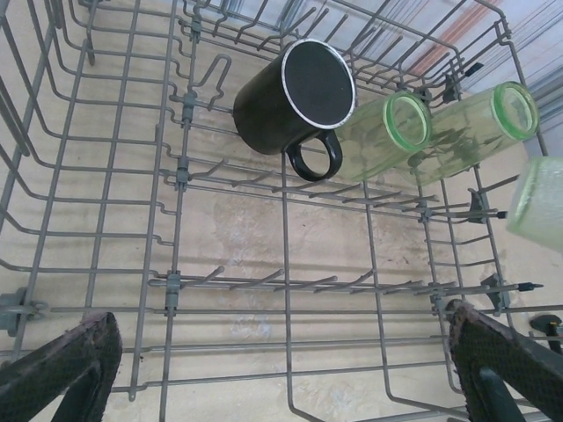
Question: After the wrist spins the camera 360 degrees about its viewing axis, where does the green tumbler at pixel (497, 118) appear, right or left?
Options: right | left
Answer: right

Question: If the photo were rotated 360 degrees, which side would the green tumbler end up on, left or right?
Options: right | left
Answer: right

